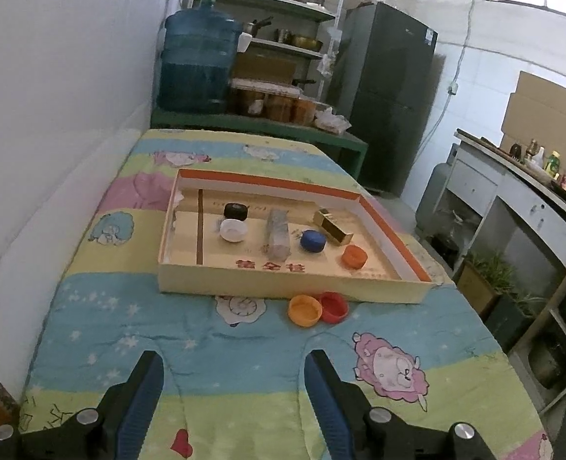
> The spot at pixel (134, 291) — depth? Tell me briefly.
About 239 millimetres from the camera.
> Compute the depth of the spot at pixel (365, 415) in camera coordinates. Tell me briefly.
Approximately 73 millimetres.
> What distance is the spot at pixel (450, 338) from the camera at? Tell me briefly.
It's roughly 298 millimetres from the lens.
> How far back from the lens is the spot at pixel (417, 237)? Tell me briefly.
Its depth is about 1903 millimetres.
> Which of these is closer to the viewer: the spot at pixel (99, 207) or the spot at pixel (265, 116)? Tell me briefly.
The spot at pixel (99, 207).
